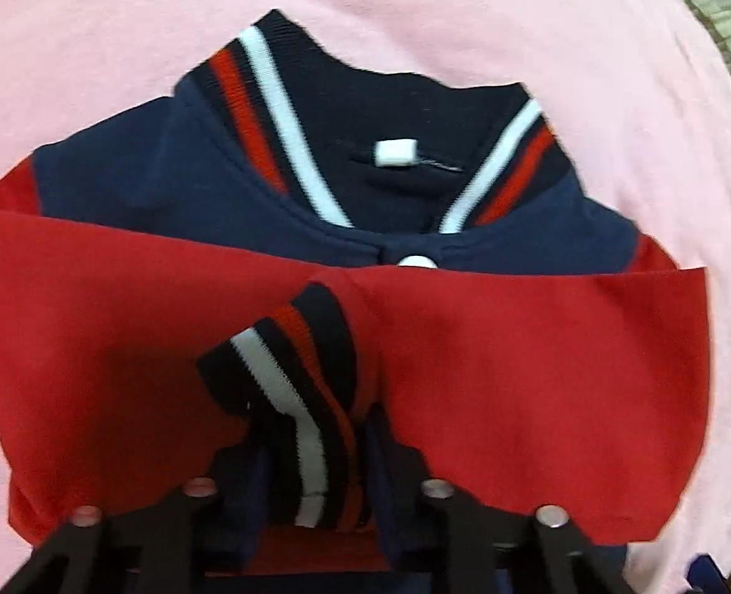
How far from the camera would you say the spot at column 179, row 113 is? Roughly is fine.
0.11m.

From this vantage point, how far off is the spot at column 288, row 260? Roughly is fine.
0.11m.

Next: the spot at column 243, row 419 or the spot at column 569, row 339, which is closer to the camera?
The spot at column 243, row 419.

